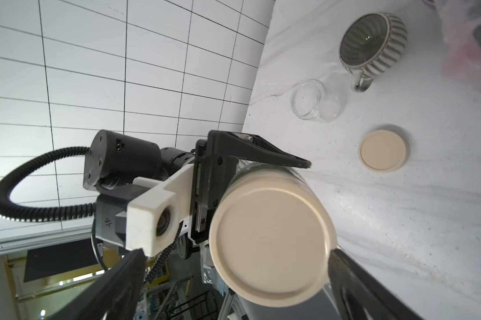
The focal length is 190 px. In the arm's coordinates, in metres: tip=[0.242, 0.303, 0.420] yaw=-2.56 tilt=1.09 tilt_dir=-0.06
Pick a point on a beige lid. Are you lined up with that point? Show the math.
Beige lid: at (271, 244)
Where the gripper would land if lowered vertically: (286, 245)
Offset right in the picture ≈ -0.007 m
Offset up in the picture ≈ 0.000 m
Picture right, in the arm's axes = (cos(yaw), sin(yaw)) = (cos(-2.56), sin(-2.56)) = (-0.836, -0.549)
Picture up, in the arm's axes = (-sin(yaw), cos(yaw)) = (0.549, -0.836)
Move = offset right * picture right + offset up * picture up = -0.007 * (-0.836, -0.549) + 0.000 * (0.549, -0.836) = (0.006, 0.004) m
Target = tip + move = (0.242, 0.303) + (0.006, 0.004) = (0.248, 0.307) m
Distance to move = sqrt(0.006^2 + 0.004^2) = 0.007 m
Lined up (within 0.02 m)? 0.007 < 0.02, so yes
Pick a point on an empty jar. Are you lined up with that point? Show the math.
Empty jar: at (311, 103)
Where the gripper would land if lowered vertically: (286, 245)
Offset right in the picture ≈ -0.163 m, ignoring height (the point only appears right of the landing spot because of the viewpoint)
Offset up in the picture ≈ 0.186 m
Picture right, in the arm's axes = (cos(yaw), sin(yaw)) = (cos(-2.56), sin(-2.56)) = (-0.836, -0.549)
Picture up, in the arm's axes = (-sin(yaw), cos(yaw)) = (0.549, -0.836)
Move = offset right * picture right + offset up * picture up = -0.163 * (-0.836, -0.549) + 0.186 * (0.549, -0.836) = (0.238, -0.066) m
Target = tip + move = (0.242, 0.303) + (0.238, -0.066) = (0.480, 0.237) m
Distance to move = sqrt(0.238^2 + (-0.066)^2) = 0.247 m
Lined up (within 0.02 m)? 0.247 >= 0.02, so no
